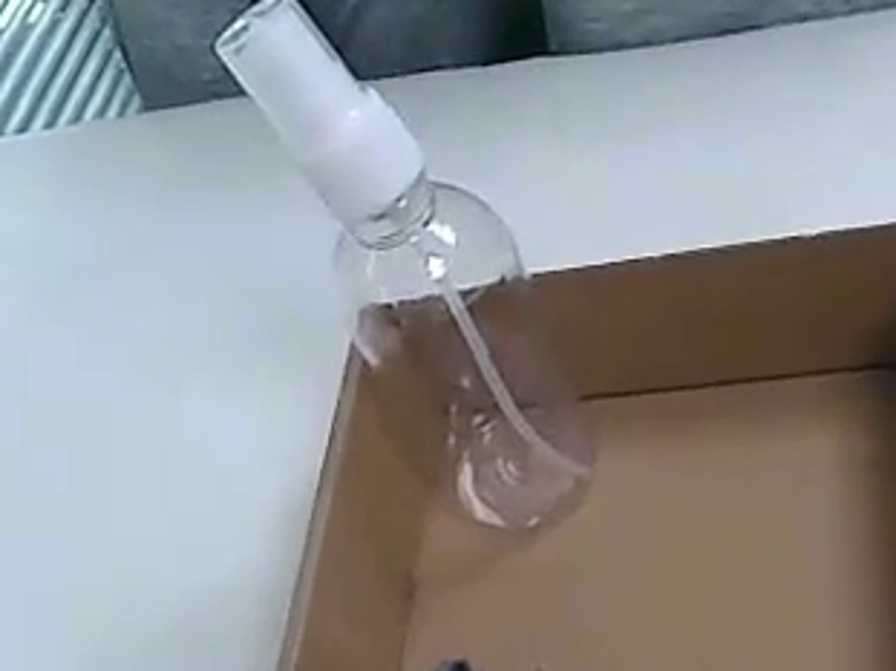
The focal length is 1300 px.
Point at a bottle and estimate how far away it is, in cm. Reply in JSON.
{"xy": [427, 260], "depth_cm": 29.1}
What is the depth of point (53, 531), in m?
0.405
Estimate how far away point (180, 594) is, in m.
0.377
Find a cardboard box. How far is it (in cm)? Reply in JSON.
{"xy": [793, 571], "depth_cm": 32.7}
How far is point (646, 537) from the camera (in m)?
0.348
